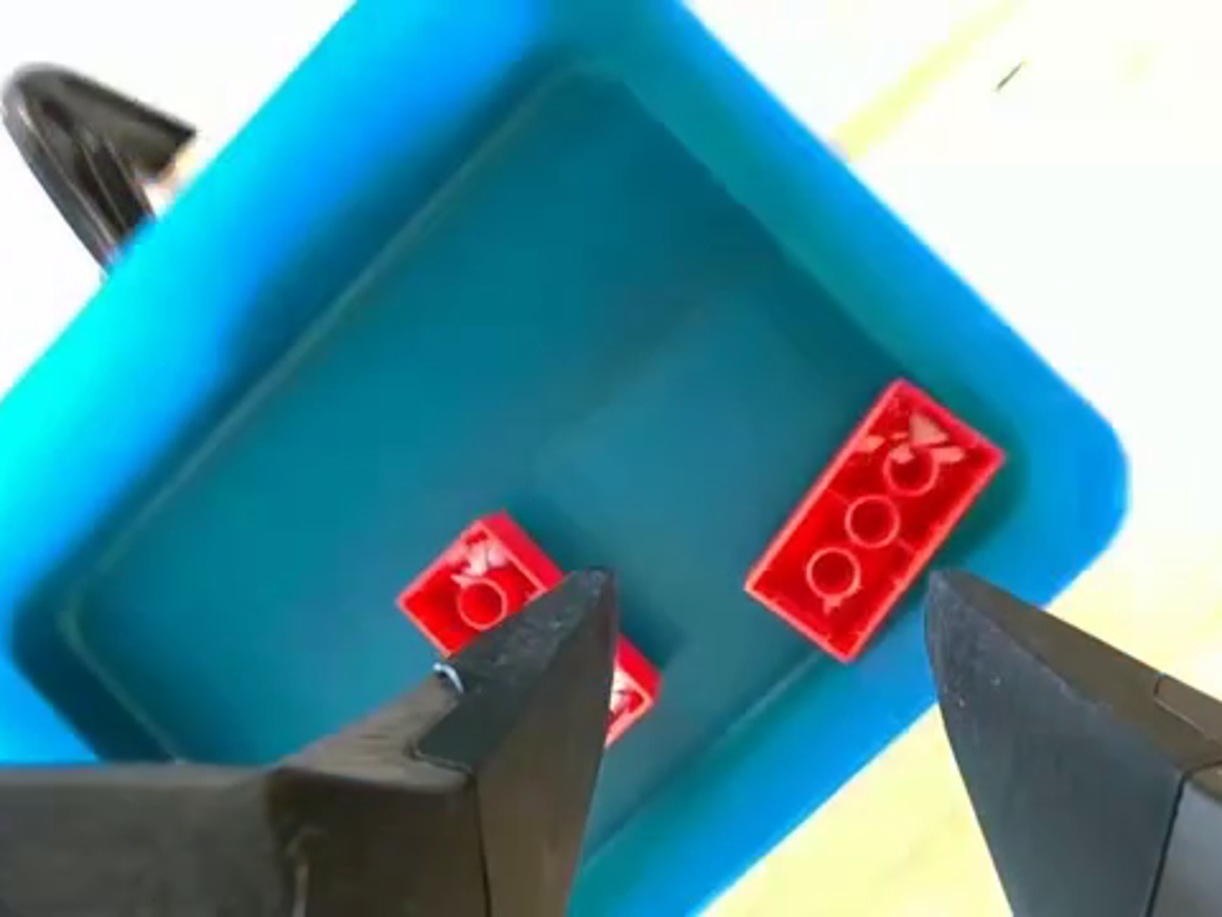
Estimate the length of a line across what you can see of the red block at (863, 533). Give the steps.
Real size ~ 6.5 cm
Opposite edges: (795, 624), (951, 416)
Size in pixels = sqrt((951 - 795)**2 + (624 - 416)**2) = 260 px
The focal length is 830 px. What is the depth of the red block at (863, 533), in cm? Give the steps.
Depth = focal length * real size / size in pixels = 830 * 6.5 / 260 = 20.8 cm
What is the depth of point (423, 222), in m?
0.236
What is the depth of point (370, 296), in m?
0.239
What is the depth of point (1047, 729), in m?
0.077
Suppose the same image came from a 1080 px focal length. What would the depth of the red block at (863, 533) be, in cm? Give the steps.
Depth = focal length * real size / size in pixels = 1080 * 6.5 / 260 = 27.0 cm
